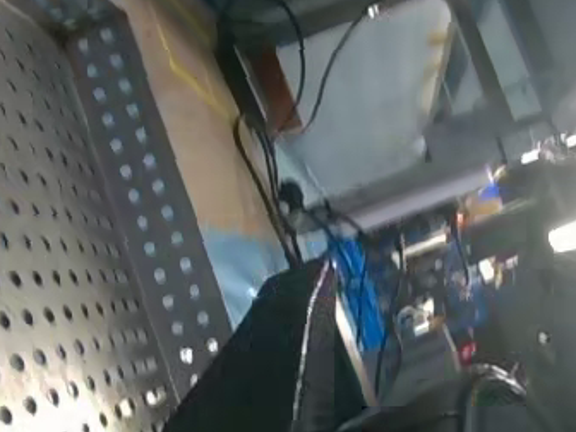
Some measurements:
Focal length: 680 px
Prompt: Which lies at a shorter distance from the camera: pixel x=189, y=251 or pixel x=525, y=150?
Options: pixel x=525, y=150 | pixel x=189, y=251
Response: pixel x=189, y=251

Prompt: Which lies at a shorter distance from the camera: pixel x=223, y=354 or pixel x=62, y=263?
Options: pixel x=223, y=354 | pixel x=62, y=263
Response: pixel x=223, y=354

Prompt: Which lies at a shorter distance from the camera: pixel x=247, y=381 or pixel x=64, y=407?
Options: pixel x=64, y=407 | pixel x=247, y=381
Response: pixel x=247, y=381

